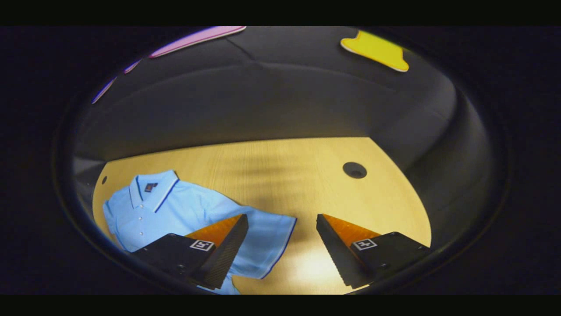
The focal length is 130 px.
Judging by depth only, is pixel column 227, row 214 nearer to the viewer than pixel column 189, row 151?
Yes.

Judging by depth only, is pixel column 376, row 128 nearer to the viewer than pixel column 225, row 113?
No.

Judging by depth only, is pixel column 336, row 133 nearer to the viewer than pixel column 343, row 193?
No.

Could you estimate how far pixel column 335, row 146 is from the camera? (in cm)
From the viewpoint of this photo, pixel column 335, row 146 is 30.6 centimetres away.

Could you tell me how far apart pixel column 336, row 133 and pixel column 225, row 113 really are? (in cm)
The direct distance between pixel column 336, row 133 and pixel column 225, row 113 works out to 28.4 centimetres.

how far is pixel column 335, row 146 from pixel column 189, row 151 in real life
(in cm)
The segment joining pixel column 189, row 151 and pixel column 335, row 146 has a length of 38.0 centimetres.

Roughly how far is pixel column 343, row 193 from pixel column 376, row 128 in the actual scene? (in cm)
The vector from pixel column 343, row 193 to pixel column 376, row 128 has a length of 28.6 centimetres.

